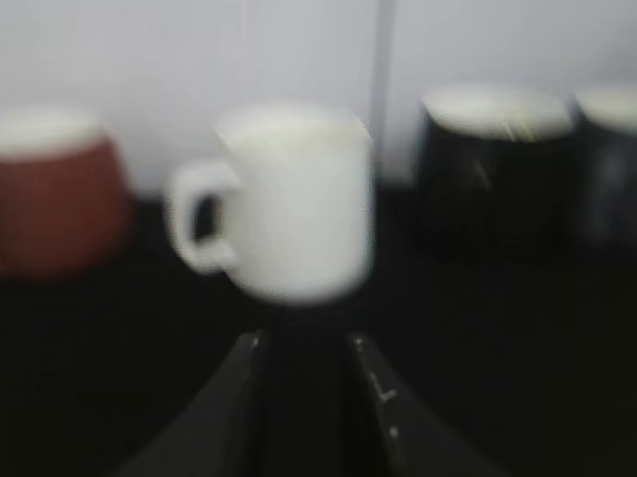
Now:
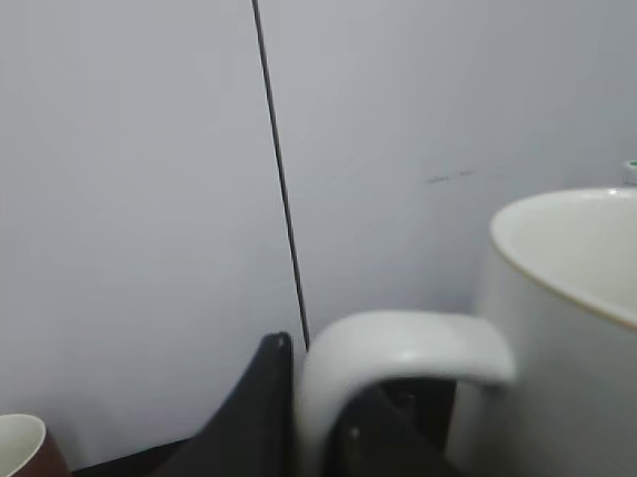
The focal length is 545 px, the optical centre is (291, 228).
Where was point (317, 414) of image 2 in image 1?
moved
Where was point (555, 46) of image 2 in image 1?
out of view
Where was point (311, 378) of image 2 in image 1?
moved
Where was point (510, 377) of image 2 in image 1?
moved
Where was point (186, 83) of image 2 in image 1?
out of view
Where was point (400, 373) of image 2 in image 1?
moved
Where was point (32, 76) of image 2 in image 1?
out of view
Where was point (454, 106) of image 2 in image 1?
out of view
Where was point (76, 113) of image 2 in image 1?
out of view
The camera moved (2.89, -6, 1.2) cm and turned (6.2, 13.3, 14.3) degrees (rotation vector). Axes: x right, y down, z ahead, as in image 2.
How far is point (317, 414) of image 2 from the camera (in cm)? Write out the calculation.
Match in image 1: it moved, so can't triangulate
Depth by eye ≈ 8.3 cm
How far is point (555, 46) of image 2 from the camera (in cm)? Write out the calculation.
Match in image 1: out of view, so can't triangulate
Depth by eye ≈ 45.7 cm
